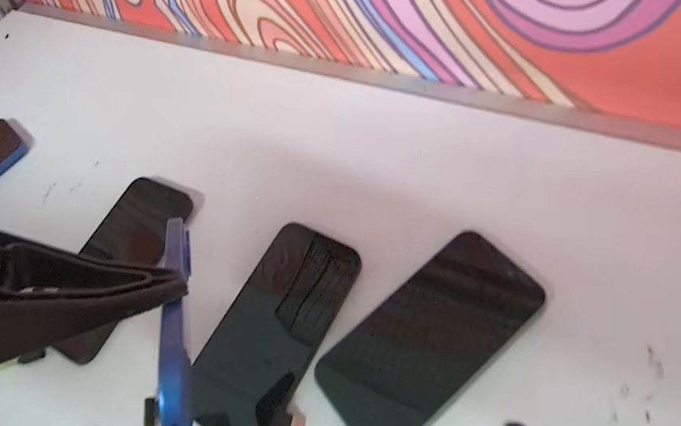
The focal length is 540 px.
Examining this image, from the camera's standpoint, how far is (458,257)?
38.7 cm

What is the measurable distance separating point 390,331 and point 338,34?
29.4 cm

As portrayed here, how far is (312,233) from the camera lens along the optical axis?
419 mm

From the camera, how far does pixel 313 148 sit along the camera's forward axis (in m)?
0.476

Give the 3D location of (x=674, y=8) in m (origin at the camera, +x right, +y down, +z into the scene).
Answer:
(0.231, -0.134, 0.378)

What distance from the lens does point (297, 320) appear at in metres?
0.385

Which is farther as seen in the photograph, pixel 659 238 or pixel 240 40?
pixel 240 40

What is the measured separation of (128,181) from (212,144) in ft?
0.278

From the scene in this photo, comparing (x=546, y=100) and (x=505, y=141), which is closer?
(x=505, y=141)

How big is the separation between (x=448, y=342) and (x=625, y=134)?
0.216 metres

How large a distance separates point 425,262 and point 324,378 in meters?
0.104

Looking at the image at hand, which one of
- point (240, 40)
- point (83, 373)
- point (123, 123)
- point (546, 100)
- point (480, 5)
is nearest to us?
point (83, 373)

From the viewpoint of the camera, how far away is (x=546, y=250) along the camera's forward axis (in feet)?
1.271

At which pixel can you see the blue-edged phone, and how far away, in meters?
(177, 423), 0.164 meters

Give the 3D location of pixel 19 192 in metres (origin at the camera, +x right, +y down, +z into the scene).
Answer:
(-0.319, -0.020, 0.514)

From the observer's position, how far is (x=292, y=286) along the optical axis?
0.399 meters

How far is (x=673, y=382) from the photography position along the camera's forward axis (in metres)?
0.333

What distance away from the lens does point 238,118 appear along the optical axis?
51.4 cm
